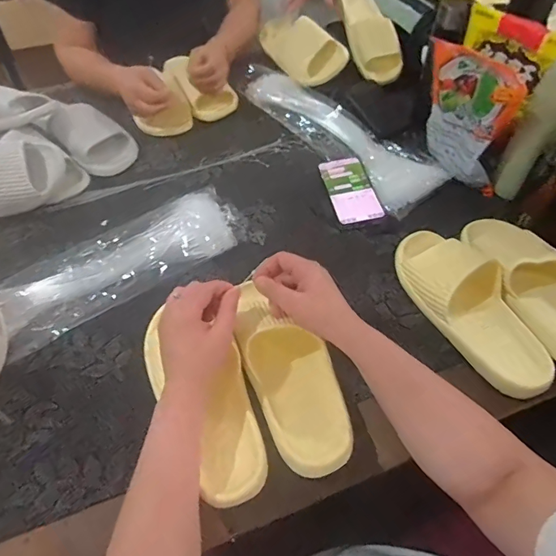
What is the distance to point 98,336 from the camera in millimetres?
558

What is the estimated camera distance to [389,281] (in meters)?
0.597

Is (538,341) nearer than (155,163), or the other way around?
(538,341)

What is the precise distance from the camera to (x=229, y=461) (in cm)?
45.8

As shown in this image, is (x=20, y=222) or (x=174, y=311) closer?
(x=174, y=311)

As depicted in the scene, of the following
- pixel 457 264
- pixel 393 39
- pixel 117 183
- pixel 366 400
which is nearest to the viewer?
pixel 366 400

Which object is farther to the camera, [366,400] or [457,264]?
[457,264]

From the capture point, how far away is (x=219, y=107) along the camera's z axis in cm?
86.2

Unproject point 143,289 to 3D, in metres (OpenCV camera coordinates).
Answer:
(-0.182, 0.015, 0.590)

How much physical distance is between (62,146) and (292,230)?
1.463 feet

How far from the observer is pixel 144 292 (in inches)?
23.12

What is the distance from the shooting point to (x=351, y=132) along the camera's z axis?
787mm

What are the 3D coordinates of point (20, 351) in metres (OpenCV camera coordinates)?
(-0.318, 0.090, 0.536)

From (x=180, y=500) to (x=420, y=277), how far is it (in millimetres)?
385

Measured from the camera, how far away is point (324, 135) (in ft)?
2.635

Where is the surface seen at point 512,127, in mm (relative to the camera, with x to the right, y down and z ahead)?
(354, -227, 657)

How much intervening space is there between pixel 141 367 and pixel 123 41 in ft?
2.669

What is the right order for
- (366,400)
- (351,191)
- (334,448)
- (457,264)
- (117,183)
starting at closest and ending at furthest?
(334,448) → (366,400) → (457,264) → (351,191) → (117,183)

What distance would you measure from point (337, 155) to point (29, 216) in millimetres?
535

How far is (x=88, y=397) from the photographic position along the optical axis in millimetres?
510

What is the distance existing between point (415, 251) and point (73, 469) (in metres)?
0.494

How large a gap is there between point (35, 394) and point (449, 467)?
459mm

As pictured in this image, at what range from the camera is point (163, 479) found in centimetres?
40.1
